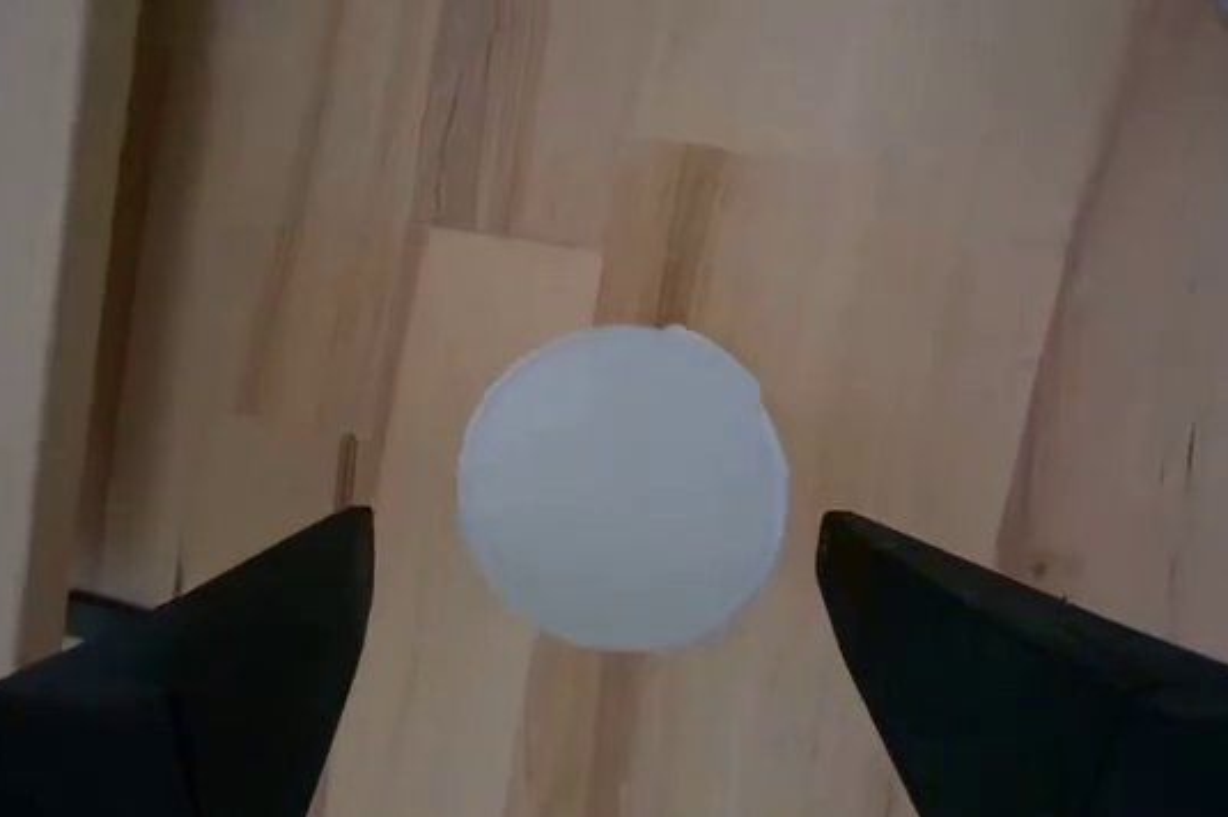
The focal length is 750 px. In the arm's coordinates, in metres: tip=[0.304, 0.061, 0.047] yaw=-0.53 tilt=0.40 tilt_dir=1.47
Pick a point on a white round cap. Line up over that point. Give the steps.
White round cap: at (625, 485)
Going straight down, the gripper lands at: (612, 549)
Error right in the image: about 0.003 m
Error up in the image: about 0.010 m
Image right, in the arm's axes = (cos(yaw), sin(yaw)) = (cos(-0.53), sin(-0.53)) = (0.863, -0.506)
Image up, in the arm's axes = (-sin(yaw), cos(yaw)) = (0.506, 0.863)
Move = error right * image right + error up * image up = 0.003 * (0.863, -0.506) + 0.010 * (0.506, 0.863) = (0.008, 0.007) m
New position = tip + move = (0.304, 0.061) + (0.008, 0.007) = (0.312, 0.068) m
Length of the move = sqrt(0.008^2 + 0.007^2) = 0.011 m
Lined up to begin with (within 0.02 m)? 0.011 < 0.02, so yes
